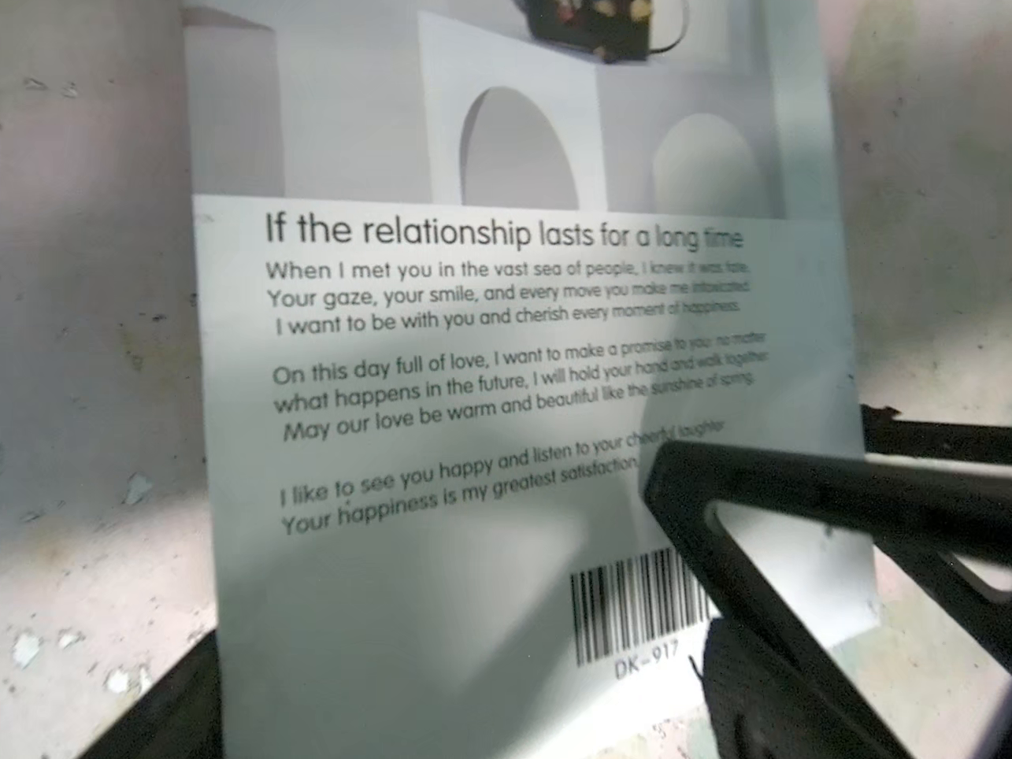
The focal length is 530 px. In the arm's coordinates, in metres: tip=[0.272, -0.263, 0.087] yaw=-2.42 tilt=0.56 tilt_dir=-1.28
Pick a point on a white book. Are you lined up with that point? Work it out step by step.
White book: at (516, 194)
Going straight down, the gripper lands at: (463, 638)
Error right in the picture ≈ 0.011 m
Error up in the picture ≈ 0.078 m
Picture right, in the arm's axes = (cos(yaw), sin(yaw)) = (cos(-2.42), sin(-2.42)) = (-0.751, -0.661)
Picture up, in the arm's axes = (-sin(yaw), cos(yaw)) = (0.661, -0.751)
Move = error right · picture right + error up · picture up = 0.011 · (-0.751, -0.661) + 0.078 · (0.661, -0.751) = (0.043, -0.066) m
New position = tip + move = (0.272, -0.263) + (0.043, -0.066) = (0.315, -0.329) m
Distance to move = √(0.043² + (-0.066)²) = 0.079 m
Lined up (within 0.02 m)? 0.079 ≥ 0.02, so no
